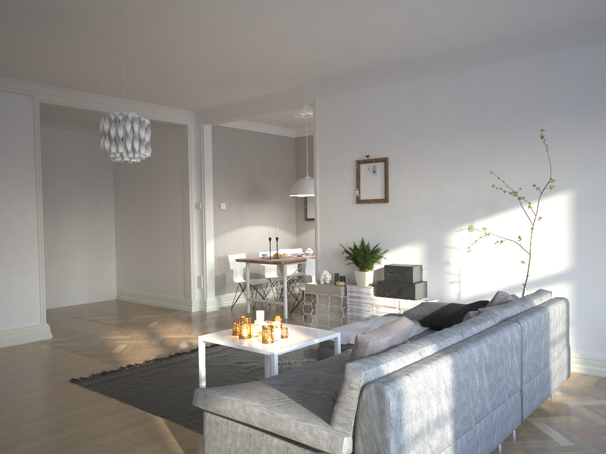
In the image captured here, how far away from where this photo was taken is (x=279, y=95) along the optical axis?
20.5 feet

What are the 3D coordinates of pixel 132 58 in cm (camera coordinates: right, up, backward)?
(-156, 162, -480)

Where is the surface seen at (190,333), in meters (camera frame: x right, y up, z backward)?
(-1.28, -1.12, -5.96)

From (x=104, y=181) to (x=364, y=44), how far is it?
5489 millimetres

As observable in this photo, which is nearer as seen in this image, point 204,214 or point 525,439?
point 525,439

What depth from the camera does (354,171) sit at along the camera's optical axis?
568cm

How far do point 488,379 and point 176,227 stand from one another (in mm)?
5683

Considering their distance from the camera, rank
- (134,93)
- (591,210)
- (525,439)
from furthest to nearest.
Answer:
1. (134,93)
2. (591,210)
3. (525,439)

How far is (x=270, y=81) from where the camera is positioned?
5.71m

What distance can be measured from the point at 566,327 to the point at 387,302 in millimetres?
1746

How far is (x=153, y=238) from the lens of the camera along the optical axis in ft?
26.0

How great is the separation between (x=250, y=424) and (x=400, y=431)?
2.27 ft

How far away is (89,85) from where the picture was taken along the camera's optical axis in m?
5.75

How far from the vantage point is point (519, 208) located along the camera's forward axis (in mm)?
4584

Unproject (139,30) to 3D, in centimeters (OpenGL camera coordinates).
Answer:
(-127, 160, -410)

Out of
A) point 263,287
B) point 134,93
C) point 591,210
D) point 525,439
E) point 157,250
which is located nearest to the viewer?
point 525,439

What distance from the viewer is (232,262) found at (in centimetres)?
751

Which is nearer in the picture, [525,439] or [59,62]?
[525,439]

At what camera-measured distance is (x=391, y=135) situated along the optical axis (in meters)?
5.38

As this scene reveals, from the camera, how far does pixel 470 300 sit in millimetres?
4901

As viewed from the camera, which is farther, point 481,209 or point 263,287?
point 263,287

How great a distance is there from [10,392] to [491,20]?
4.65m

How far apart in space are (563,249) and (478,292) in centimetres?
83
